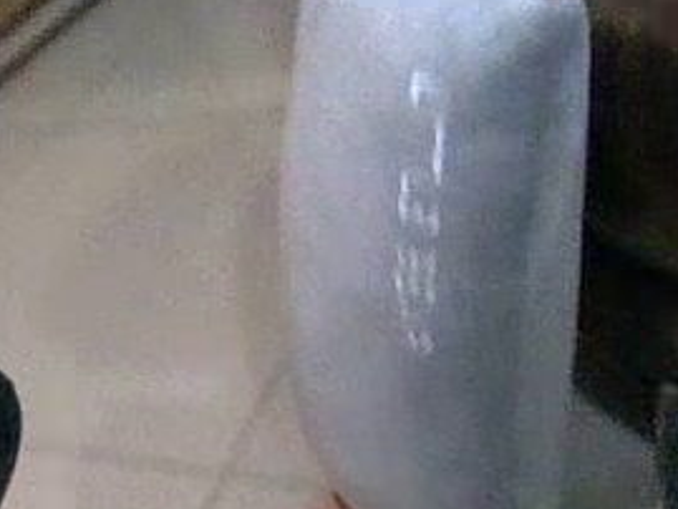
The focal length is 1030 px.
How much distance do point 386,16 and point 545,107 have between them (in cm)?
9.9

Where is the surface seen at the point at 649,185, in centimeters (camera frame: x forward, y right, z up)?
(55.8, 16.2, 3.6)

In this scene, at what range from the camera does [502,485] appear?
0.60 m

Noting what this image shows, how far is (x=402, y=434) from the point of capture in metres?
0.60

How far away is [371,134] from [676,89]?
147mm

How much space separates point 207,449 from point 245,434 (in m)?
0.04

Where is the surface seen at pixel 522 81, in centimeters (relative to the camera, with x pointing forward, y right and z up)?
(48.8, 8.4, 7.9)

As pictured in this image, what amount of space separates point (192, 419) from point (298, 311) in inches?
11.86

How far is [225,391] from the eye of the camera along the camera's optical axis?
36.45 inches

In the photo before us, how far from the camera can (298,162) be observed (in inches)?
24.44

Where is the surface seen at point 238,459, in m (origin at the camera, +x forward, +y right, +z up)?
(0.859, -0.084, -0.173)

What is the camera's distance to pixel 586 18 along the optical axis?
0.49 m

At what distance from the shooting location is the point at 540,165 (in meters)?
0.51

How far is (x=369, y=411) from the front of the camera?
613mm

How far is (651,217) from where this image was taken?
22.71 inches

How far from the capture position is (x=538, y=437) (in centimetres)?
59.5
